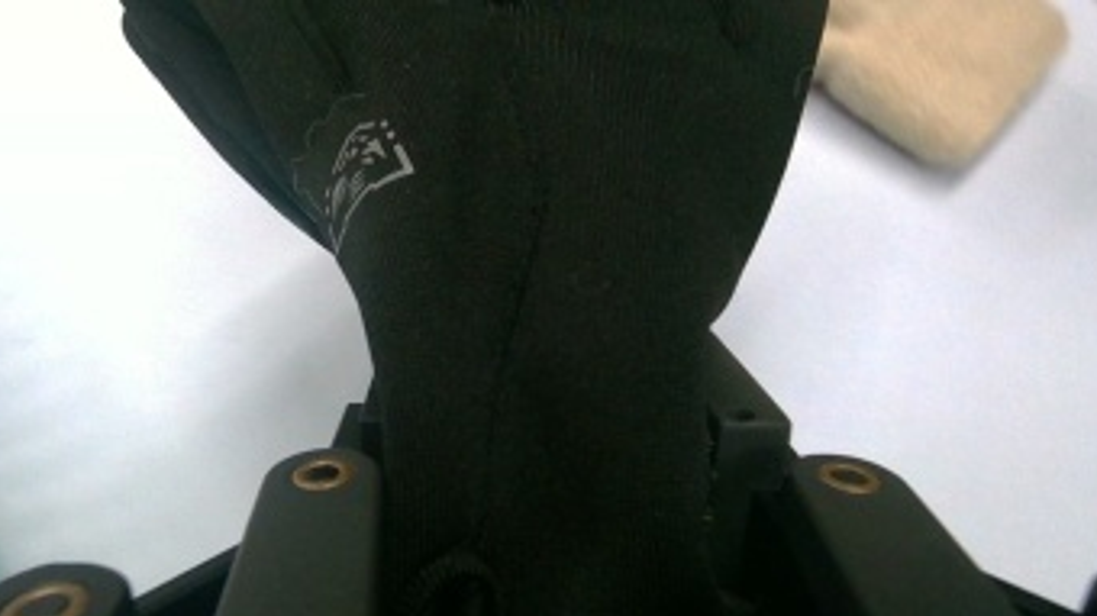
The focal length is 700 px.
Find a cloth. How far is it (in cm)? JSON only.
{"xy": [934, 66], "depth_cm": 21.6}
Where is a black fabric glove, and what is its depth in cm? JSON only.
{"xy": [527, 153], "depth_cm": 8.4}
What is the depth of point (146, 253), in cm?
22.1
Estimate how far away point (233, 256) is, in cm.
22.0
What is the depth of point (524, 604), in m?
0.08
